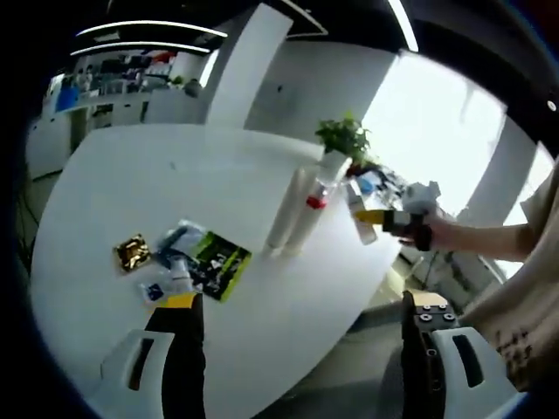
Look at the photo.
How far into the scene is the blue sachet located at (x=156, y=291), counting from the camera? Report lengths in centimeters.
I'd say 19 cm.
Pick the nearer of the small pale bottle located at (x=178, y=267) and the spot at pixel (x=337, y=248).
Closer: the small pale bottle located at (x=178, y=267)
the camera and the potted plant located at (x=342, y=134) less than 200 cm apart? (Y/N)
Y
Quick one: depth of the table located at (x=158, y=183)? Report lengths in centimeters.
That's 37 cm.
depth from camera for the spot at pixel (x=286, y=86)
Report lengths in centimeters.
Close to 254 cm.
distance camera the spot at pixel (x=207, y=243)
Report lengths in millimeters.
Depth: 301 mm.
